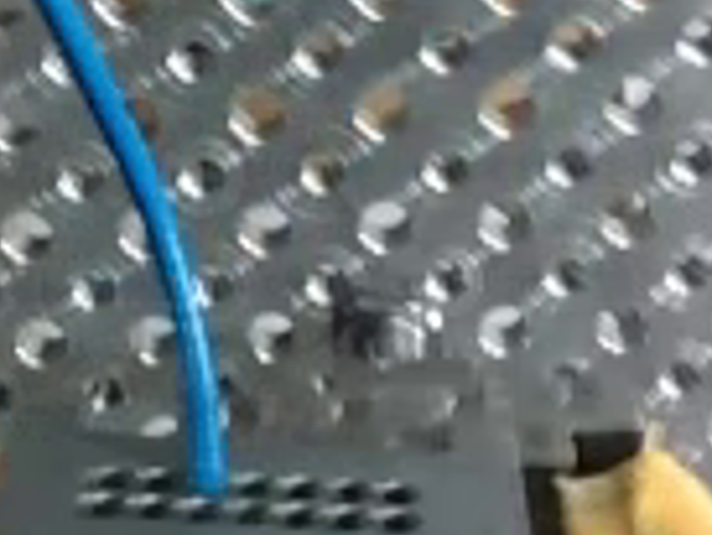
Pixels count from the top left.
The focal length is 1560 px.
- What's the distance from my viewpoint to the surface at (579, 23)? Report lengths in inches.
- 9.7 in
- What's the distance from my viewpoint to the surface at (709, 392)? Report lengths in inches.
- 10.8 in
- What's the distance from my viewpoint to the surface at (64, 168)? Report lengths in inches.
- 10.1 in
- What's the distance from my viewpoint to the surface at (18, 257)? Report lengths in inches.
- 10.3 in
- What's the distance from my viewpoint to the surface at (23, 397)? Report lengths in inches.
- 10.8 in
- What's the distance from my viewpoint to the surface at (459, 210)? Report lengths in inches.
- 10.2 in
